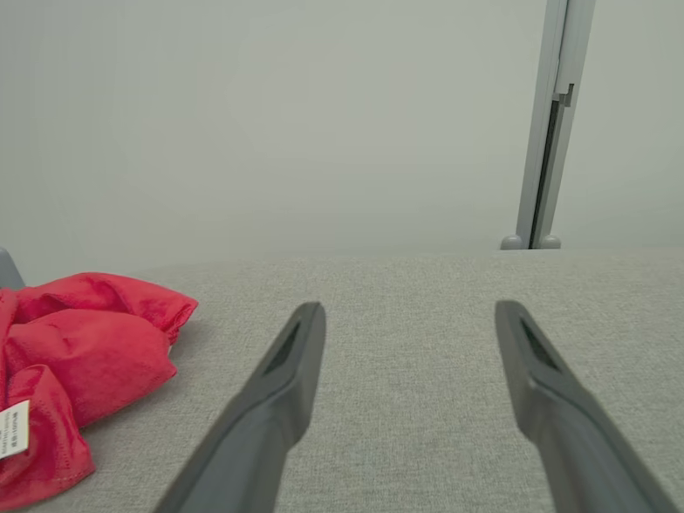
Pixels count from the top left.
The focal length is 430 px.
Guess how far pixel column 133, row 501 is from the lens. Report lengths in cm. around 22.9cm
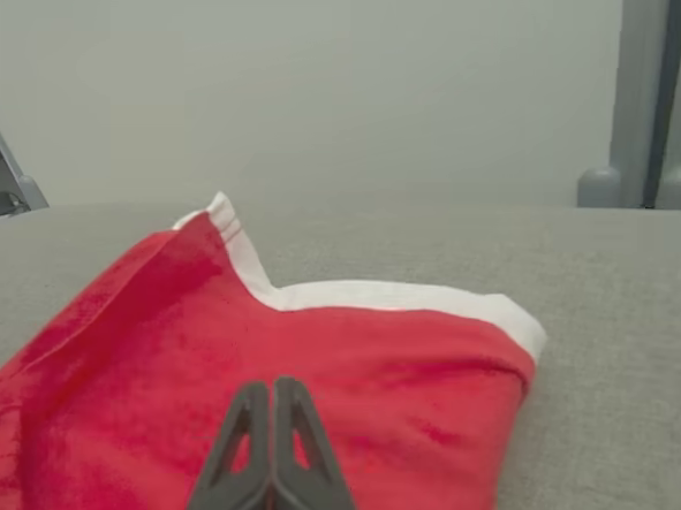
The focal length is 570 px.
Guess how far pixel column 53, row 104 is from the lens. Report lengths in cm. around 90.4cm
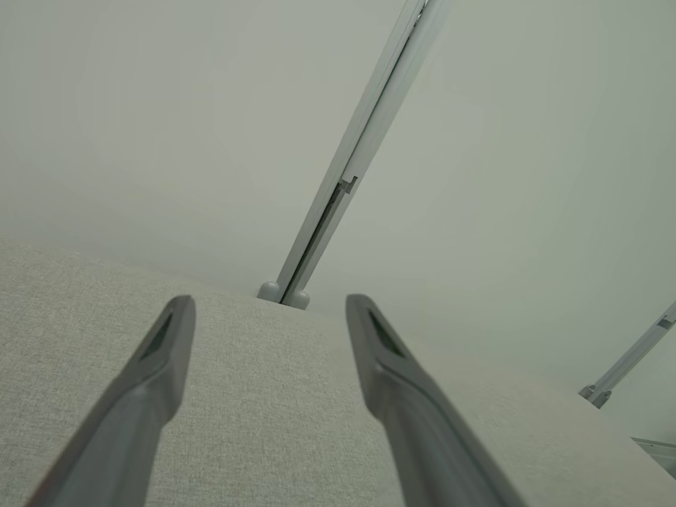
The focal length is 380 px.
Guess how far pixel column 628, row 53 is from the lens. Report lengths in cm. around 77.6cm
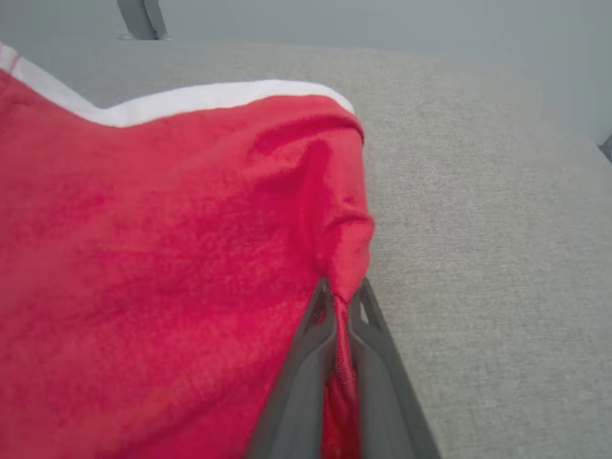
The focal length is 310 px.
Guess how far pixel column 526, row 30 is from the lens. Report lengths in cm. around 52.6cm
